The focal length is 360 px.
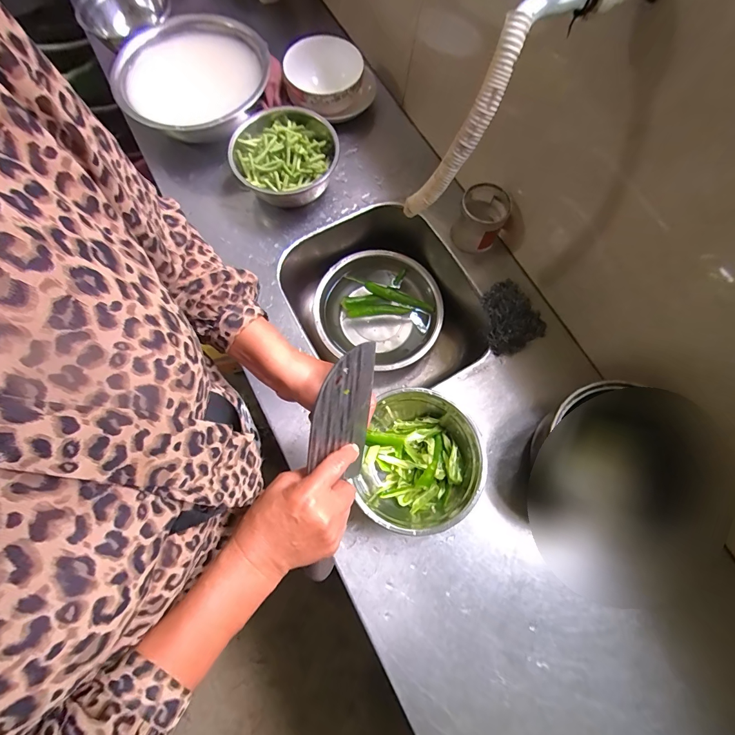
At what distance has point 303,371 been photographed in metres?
0.38

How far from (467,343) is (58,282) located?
70.9 cm

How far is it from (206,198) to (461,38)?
0.72 meters

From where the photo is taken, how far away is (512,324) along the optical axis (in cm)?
59.5

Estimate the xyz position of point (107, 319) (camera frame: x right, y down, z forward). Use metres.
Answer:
(-0.140, -0.026, 0.196)

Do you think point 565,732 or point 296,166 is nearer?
point 565,732

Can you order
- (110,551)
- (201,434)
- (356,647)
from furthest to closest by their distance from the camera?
(356,647) > (201,434) > (110,551)

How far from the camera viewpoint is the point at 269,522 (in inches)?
12.52

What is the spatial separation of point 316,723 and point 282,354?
4.243 ft

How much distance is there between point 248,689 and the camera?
42.64 inches

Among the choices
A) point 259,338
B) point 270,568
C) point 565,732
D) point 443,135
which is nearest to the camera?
point 270,568

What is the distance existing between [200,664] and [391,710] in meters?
1.12

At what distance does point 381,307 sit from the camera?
30.63 inches

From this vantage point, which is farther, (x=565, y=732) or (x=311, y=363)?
(x=565, y=732)

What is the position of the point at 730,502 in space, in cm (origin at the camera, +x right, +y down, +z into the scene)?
(51.1, 19.0, 51.0)

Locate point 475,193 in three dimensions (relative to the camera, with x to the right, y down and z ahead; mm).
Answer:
(207, -333, 694)

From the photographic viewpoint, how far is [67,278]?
180 mm

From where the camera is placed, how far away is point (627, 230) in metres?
0.92

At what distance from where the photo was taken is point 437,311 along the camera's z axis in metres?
0.76

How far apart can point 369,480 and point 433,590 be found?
17.9 cm

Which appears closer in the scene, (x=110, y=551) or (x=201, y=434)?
(x=110, y=551)

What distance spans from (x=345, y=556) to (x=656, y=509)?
0.47m

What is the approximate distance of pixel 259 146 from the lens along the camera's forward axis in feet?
2.14
